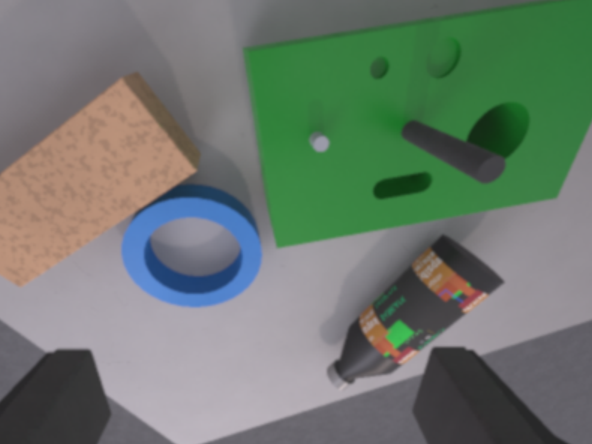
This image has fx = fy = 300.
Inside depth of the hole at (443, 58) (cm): 0.4
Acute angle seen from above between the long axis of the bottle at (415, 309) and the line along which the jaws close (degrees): 59
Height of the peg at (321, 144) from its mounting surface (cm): 0.9
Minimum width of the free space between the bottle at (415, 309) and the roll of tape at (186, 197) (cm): 12.8
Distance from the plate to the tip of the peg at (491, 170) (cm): 6.0
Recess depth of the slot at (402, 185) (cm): 2.0
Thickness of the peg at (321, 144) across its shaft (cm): 0.8
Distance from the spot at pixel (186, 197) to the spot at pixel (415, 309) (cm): 21.6
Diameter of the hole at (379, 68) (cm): 1.0
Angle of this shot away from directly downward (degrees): 33
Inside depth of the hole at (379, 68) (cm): 0.4
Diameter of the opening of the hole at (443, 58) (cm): 1.8
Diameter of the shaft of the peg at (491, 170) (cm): 1.1
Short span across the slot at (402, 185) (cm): 1.4
